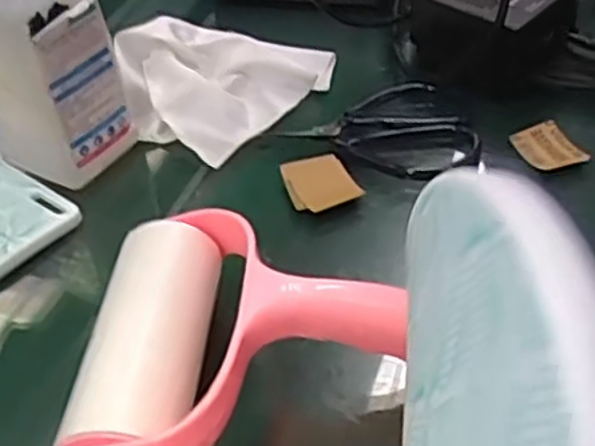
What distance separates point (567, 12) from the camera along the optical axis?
44.8cm

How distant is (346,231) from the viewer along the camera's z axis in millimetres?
396

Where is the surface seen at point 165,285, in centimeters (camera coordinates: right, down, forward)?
(-5.3, 2.5, 33.4)

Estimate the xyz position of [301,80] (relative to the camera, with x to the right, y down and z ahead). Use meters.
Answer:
(0.003, -0.085, 0.474)

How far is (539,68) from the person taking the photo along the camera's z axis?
1.482 feet

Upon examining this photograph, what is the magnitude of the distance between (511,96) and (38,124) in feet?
0.849

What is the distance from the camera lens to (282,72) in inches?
18.65

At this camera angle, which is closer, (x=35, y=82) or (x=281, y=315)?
(x=281, y=315)

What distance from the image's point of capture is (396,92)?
1.513 feet

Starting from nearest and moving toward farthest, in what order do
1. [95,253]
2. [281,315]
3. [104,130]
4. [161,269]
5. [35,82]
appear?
[281,315], [161,269], [35,82], [104,130], [95,253]

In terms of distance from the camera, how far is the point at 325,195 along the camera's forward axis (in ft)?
1.337

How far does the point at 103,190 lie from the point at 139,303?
14.1 centimetres

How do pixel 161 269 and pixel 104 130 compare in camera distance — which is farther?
pixel 104 130

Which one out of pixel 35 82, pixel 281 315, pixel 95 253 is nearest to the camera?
pixel 281 315

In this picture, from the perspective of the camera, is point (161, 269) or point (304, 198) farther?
point (304, 198)

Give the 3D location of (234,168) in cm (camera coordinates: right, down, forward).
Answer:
(-3.3, -2.9, 43.2)

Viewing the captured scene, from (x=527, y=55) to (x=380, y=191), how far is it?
0.418 feet

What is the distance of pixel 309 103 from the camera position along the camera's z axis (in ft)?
1.581

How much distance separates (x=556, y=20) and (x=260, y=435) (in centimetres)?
28.5

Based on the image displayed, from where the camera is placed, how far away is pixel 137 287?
331 mm

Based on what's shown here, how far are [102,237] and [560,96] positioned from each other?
0.904 ft

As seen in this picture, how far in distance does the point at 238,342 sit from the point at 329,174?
155 mm

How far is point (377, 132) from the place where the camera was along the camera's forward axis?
0.439 metres
